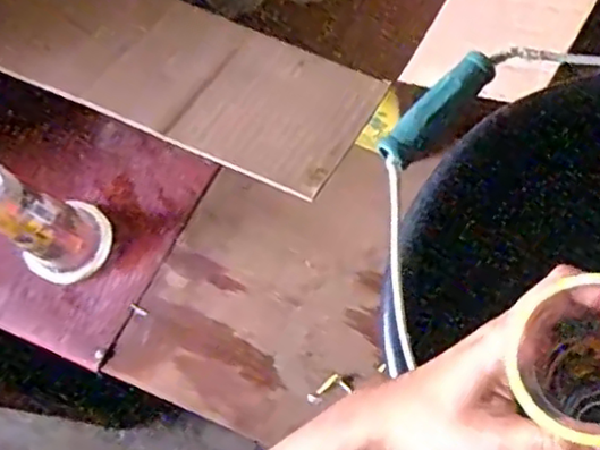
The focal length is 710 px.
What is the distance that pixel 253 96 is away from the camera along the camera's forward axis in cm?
52.1

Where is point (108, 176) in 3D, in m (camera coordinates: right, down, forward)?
(-0.163, -0.041, 0.686)

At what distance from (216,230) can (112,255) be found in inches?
3.51

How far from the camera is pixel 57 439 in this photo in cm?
129.5

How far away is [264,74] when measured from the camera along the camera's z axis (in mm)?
533

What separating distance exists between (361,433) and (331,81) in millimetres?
282

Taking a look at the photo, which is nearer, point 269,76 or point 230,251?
point 269,76

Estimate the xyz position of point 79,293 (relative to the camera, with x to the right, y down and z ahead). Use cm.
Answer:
(-18.2, 6.1, 66.0)

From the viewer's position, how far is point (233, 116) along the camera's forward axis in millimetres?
514

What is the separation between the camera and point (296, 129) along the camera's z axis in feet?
1.647

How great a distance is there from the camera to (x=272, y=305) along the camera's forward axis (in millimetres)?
628

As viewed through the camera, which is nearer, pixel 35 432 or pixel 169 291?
pixel 169 291

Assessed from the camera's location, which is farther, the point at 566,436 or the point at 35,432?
the point at 35,432

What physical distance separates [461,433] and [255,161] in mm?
261

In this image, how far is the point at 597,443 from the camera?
0.257 meters

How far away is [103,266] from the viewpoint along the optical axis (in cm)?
66.5

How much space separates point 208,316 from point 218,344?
2.5 cm

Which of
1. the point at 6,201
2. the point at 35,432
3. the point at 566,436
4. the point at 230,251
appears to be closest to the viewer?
the point at 566,436

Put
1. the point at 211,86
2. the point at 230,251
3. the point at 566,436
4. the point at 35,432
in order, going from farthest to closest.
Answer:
the point at 35,432
the point at 230,251
the point at 211,86
the point at 566,436

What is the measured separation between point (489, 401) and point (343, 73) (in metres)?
0.298

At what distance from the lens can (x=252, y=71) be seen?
0.536 metres

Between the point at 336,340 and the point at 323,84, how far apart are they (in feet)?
0.693

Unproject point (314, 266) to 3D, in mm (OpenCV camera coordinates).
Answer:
(15, 38, 630)
